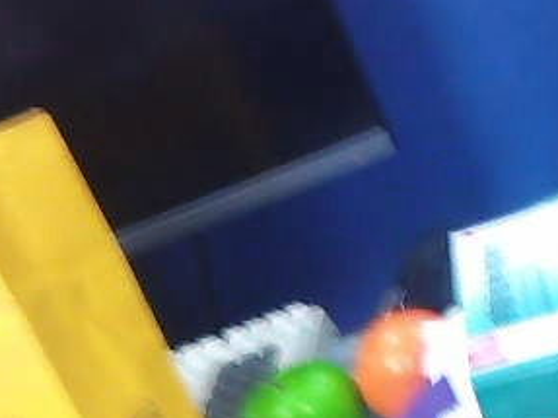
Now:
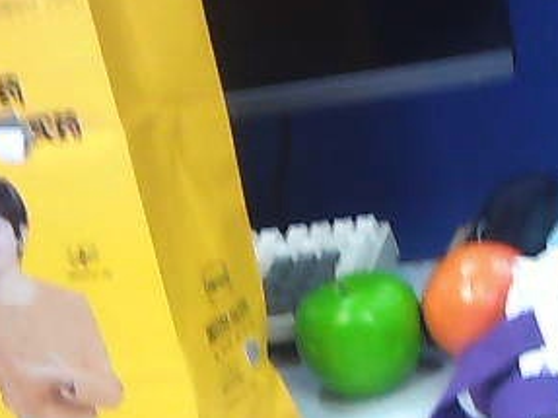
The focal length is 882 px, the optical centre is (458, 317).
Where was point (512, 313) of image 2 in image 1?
[433, 377]
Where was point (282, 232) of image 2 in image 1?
[223, 338]
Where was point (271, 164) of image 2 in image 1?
[195, 276]
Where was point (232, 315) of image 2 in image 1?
out of view
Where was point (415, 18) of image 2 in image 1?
[288, 120]
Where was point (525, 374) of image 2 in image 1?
out of view
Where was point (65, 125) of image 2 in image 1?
out of view
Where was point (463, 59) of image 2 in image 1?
[342, 146]
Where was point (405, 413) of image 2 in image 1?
out of view
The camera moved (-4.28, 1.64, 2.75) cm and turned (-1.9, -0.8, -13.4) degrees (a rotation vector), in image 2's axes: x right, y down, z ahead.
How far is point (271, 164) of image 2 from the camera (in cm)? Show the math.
Match in image 1: (195, 276)
Lens distortion: small
Without the rotation = (195, 276) rotated by (1.9, 0.8, 13.4) degrees = (227, 189)
Shift in x = 227 - 271 = -44 px
Pixels from centre = 227 - 458 = -231 px
Depth = (focal length * move right - pixels from centre * move ahead) / shift = (882 * (-4.28) - (-231) * 2.75) / (-44) = (-3774.96 - (-635.25)) / (-44) = -3139.71 / (-44) = 71.4 cm
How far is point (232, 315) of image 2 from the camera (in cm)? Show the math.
Match in image 1: out of view, so can't triangulate
Depth ≈ 44.9 cm
